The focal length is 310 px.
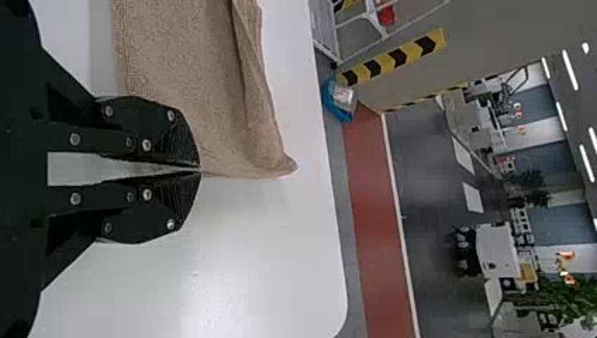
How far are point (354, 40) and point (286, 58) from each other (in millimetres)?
2102

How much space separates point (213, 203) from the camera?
0.263 metres

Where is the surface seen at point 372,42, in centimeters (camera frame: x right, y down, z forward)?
(49.9, -90.0, 219.7)

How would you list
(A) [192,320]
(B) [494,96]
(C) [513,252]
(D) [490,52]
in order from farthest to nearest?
(B) [494,96], (C) [513,252], (D) [490,52], (A) [192,320]

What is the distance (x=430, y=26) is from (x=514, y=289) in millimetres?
7293

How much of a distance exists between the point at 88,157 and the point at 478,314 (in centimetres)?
558.7

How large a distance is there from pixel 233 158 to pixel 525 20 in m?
2.206

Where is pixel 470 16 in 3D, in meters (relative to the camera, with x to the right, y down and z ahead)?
(1.002, -0.905, 1.808)

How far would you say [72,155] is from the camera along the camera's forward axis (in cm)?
18.9

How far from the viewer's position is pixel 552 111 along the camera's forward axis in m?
11.117

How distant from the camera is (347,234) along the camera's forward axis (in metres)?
1.988

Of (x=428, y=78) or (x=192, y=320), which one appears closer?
(x=192, y=320)

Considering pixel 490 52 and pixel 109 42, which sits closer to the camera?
pixel 109 42

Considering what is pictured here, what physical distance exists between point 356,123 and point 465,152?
18.155 ft

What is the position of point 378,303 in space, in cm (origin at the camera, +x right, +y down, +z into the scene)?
(52.4, 95.0, 212.9)

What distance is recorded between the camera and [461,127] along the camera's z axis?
6242mm

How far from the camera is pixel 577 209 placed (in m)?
11.161

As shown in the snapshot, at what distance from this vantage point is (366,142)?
2.584 meters

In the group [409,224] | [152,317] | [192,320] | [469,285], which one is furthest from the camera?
[469,285]

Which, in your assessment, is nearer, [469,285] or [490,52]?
[490,52]

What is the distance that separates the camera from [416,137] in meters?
3.937

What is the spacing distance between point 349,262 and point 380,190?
0.857m

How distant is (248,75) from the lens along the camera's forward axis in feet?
1.017
